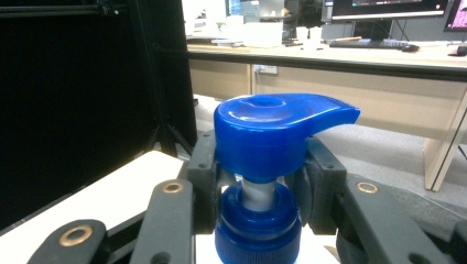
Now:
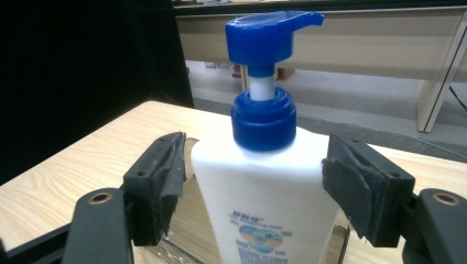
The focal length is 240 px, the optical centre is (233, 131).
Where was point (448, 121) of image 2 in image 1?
[457, 180]
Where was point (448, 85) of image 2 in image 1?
[457, 145]
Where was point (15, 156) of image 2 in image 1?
[14, 185]
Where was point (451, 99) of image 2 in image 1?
[459, 157]
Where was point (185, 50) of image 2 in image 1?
[195, 84]
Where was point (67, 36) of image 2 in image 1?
[83, 71]
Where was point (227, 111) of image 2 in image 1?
hidden
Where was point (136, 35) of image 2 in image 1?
[149, 72]
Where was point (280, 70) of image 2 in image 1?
hidden
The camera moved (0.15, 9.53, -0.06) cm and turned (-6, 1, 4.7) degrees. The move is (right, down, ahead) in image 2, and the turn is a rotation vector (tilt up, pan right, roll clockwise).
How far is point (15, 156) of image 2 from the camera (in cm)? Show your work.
Same point in image 1: (14, 185)
Lens distortion: small
Without the rotation = (14, 185) rotated by (6, -1, -4.7) degrees = (15, 177)
Shift in y = 177 - 156 = 21 px
Pixels from centre = 177 - 131 = 46 px
Depth = (focal length * move down - pixels from centre * move ahead) / shift = (240 * 9.53 - 46 * (-0.06)) / 21 = (2287.2 - (-2.76)) / 21 = 2289.96 / 21 = 109.0 cm
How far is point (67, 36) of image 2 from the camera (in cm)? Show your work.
Same point in image 1: (83, 71)
Lens distortion: small
Without the rotation = (83, 71) rotated by (6, -1, -4.7) degrees = (67, 56)
Shift in y = 56 - 36 = 20 px
Pixels from centre = 56 - 131 = -75 px
Depth = (focal length * move down - pixels from centre * move ahead) / shift = (240 * 9.53 - (-75) * (-0.06)) / 20 = (2287.2 - 4.5) / 20 = 2282.7 / 20 = 114.1 cm
